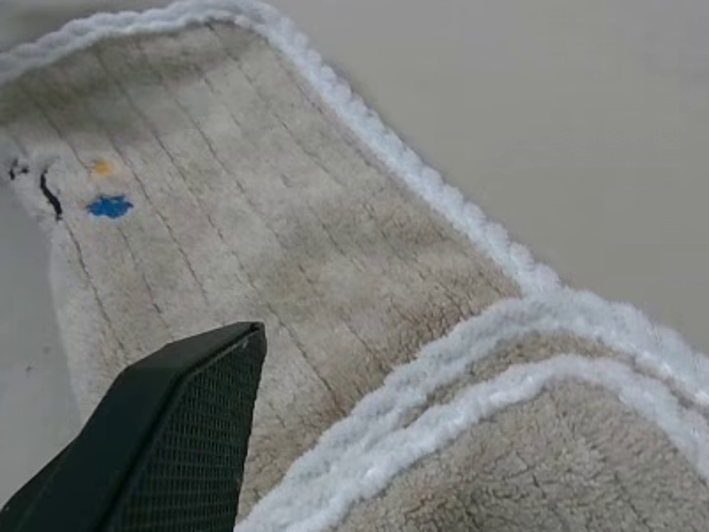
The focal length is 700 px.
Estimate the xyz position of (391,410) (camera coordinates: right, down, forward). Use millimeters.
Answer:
(8, 32, 153)

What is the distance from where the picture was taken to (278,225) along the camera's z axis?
204 millimetres

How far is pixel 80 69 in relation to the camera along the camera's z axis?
24.9 centimetres

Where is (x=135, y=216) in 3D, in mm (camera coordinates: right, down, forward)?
(-64, -15, 211)

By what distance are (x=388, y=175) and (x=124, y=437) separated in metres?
0.156

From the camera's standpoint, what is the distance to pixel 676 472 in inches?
5.12

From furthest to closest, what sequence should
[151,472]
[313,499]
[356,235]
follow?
1. [356,235]
2. [313,499]
3. [151,472]

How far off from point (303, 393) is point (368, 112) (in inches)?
4.26

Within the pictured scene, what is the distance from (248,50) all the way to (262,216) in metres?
0.084

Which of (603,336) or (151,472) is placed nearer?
(151,472)

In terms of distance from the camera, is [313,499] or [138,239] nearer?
[313,499]

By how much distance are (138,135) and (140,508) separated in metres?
0.190

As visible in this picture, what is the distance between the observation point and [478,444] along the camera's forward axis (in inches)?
5.54

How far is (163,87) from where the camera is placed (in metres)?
0.248

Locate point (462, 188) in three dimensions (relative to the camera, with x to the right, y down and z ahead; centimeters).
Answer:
(3.3, -2.4, 21.0)

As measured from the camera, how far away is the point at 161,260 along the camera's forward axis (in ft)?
0.661

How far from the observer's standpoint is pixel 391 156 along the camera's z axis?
220 millimetres

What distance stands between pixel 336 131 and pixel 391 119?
0.065ft

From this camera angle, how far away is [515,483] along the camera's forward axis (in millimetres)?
134

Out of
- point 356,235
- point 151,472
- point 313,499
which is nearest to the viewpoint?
point 151,472

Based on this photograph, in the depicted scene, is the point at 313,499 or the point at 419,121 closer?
the point at 313,499

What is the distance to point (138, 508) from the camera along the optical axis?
0.207 feet

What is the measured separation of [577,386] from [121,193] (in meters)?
0.146
